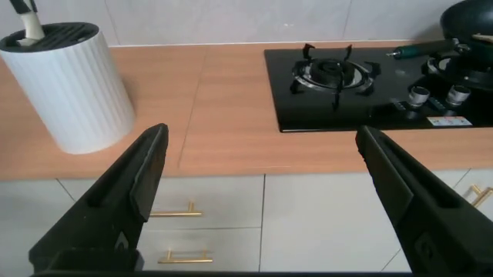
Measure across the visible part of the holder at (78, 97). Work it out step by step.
True size ~ 23.1 cm
Edge pixels: (43, 28), (103, 147)
Size in the image = sqrt((103 - 43)**2 + (147 - 28)**2) = 133 px
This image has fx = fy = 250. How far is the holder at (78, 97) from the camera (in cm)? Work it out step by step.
Distance from the camera = focal length * true size / size in the image = 250 * 23.1 / 133 = 43.4 cm
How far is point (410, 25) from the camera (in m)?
0.874
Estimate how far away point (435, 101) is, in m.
0.605
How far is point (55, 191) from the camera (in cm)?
49.5
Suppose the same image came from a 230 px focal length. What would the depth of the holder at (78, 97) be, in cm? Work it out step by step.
Distance from the camera = focal length * true size / size in the image = 230 * 23.1 / 133 = 39.9 cm
